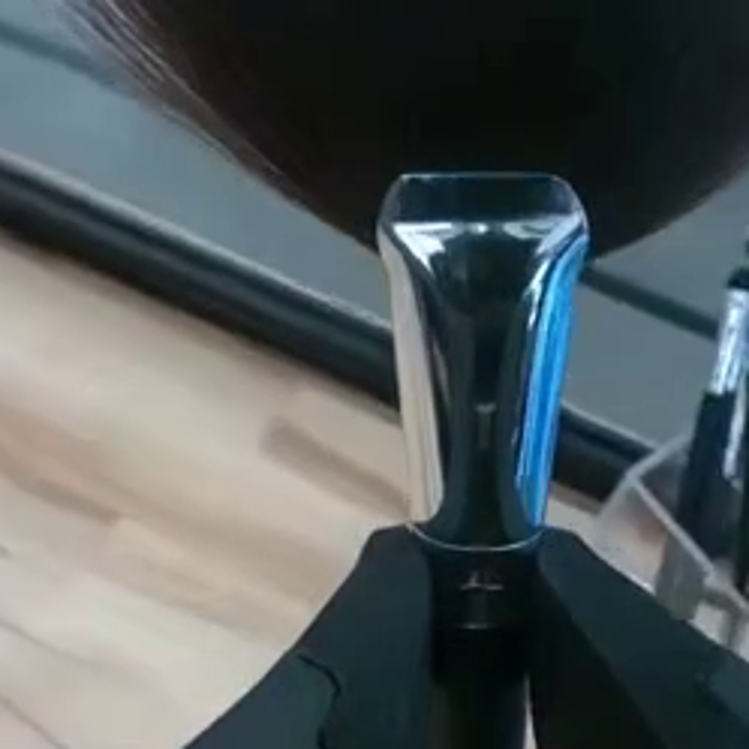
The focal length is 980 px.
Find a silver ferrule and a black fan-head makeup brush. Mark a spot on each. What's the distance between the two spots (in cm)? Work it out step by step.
Silver ferrule: at (482, 230), depth ≈ 8.6 cm
Black fan-head makeup brush: at (482, 40), depth ≈ 9.0 cm
Offset across the image ≈ 1.8 cm
Depth offset = 9.0 − 8.6 = 0.4 cm
Distance = √(offset across the image² + depth offset²) = √(1.8² + 0.4²) = 1.8 cm
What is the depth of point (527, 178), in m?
0.090
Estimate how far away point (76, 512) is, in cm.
31.5
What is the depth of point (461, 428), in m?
0.091
